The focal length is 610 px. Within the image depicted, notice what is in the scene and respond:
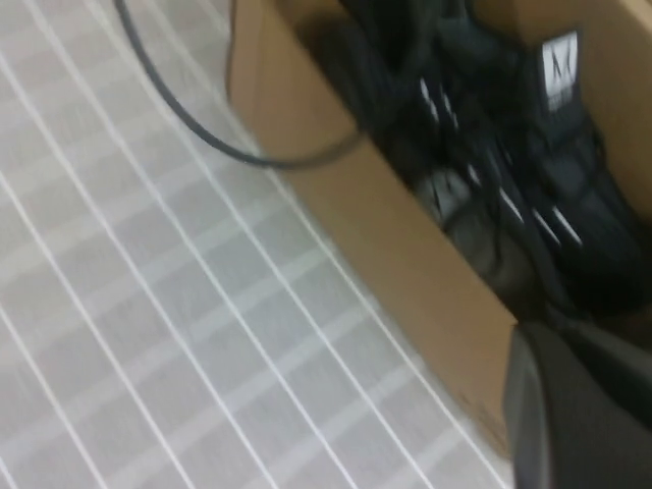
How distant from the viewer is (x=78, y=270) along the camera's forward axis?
39.3 cm

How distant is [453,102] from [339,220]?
4.17 inches

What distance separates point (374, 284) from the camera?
41.6 cm

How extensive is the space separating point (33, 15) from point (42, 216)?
0.541 feet

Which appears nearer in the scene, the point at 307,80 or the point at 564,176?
the point at 307,80

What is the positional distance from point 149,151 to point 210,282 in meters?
0.107

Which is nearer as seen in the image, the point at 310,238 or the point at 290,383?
the point at 290,383

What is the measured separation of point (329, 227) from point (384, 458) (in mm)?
156

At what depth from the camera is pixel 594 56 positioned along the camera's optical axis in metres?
0.432

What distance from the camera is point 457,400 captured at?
0.403m

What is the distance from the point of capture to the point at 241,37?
1.267 ft

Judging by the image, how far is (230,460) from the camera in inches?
14.38

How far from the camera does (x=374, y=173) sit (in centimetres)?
33.7

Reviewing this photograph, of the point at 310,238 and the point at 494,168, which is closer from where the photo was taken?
the point at 494,168

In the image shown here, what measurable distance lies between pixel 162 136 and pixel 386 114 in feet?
0.538

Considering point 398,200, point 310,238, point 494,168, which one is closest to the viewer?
point 398,200

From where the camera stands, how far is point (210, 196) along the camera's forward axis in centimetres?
43.1

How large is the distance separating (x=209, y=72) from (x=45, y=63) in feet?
0.381

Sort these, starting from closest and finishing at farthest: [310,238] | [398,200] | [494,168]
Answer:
[398,200] < [494,168] < [310,238]

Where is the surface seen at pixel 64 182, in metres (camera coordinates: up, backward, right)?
(0.046, -0.414, -0.169)

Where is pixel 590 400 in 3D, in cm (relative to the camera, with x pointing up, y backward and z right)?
(-2.1, -8.5, 3.8)

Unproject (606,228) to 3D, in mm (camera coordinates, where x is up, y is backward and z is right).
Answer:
(15, -412, 193)

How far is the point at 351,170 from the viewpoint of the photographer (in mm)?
356
